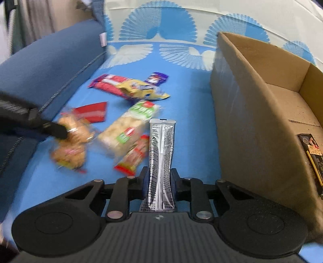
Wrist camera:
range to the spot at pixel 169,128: 16.9 cm.
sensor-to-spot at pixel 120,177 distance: 18.2 cm.
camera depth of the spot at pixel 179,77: 35.3 cm.
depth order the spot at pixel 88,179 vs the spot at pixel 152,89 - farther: The spot at pixel 152,89.
